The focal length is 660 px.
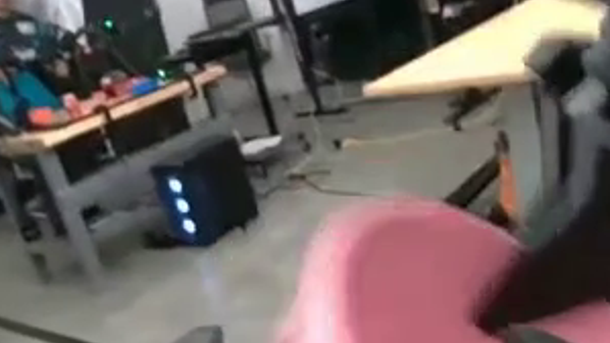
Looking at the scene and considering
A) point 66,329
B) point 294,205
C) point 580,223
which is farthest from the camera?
point 294,205

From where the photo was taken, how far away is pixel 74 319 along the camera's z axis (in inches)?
95.03

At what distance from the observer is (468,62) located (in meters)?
1.785

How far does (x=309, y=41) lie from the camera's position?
3.584 metres

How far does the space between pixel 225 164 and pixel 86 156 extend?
22.18 inches

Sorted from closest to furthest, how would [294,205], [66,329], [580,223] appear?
[580,223] → [66,329] → [294,205]

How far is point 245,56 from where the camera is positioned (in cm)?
327.9

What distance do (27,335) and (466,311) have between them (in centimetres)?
251.3

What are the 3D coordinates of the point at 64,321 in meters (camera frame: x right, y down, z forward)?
(-0.901, 0.562, 2.416)

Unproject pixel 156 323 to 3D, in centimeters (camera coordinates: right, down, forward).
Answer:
(-51.8, 52.9, 225.0)

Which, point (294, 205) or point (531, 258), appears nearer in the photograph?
point (531, 258)

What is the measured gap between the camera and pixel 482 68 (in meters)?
1.664

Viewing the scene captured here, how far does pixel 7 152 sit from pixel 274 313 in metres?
1.158

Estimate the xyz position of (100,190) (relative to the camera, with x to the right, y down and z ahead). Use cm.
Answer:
(-77.9, 7.8, 252.2)

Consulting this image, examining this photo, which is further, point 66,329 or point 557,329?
point 66,329

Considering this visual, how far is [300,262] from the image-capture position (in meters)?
2.478

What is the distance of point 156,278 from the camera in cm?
264.9

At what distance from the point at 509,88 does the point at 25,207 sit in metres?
1.980

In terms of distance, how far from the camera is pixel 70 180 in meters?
2.522

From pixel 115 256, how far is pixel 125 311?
643mm

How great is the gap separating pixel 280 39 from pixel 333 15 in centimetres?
31.3

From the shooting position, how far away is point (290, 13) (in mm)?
3456

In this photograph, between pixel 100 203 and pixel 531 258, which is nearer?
pixel 531 258
